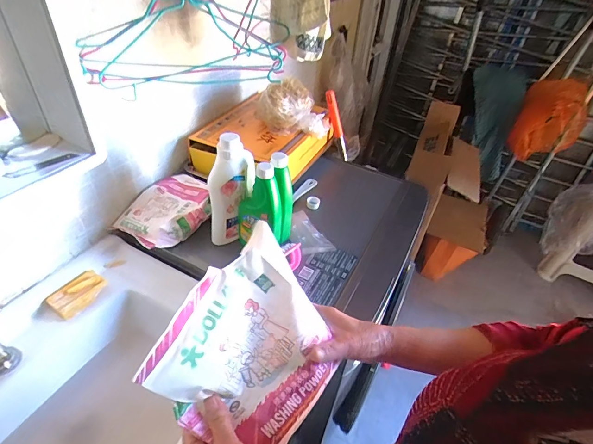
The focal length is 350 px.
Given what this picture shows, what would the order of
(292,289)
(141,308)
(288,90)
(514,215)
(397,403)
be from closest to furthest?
(292,289), (141,308), (288,90), (397,403), (514,215)

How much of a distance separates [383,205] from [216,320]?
915mm

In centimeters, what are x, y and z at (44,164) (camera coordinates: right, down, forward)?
(-38.8, -8.8, 54.1)

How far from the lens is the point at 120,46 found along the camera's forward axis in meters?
0.60

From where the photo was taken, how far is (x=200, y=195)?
814 millimetres

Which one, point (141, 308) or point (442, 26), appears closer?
point (141, 308)

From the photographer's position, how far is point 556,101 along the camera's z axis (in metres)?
1.85

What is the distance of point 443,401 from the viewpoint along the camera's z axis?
0.29 meters

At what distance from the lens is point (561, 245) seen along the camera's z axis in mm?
1908

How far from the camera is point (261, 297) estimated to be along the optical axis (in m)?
0.38

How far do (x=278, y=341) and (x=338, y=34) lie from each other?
4.438ft

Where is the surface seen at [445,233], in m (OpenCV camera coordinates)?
(0.738, 0.056, 1.734)

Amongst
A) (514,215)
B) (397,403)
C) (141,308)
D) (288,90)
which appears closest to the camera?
(141,308)

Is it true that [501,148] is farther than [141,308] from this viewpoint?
Yes

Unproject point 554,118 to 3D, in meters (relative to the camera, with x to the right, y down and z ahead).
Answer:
(1.116, -0.450, 1.520)

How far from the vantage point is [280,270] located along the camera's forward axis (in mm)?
380

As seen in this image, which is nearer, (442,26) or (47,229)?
(47,229)

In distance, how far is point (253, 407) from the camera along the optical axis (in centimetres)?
37.8

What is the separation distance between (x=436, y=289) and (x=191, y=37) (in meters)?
1.74

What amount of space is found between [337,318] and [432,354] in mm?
125

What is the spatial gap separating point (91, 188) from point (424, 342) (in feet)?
2.21

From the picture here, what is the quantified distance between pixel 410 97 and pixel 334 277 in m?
1.80

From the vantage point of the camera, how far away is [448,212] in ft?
5.75
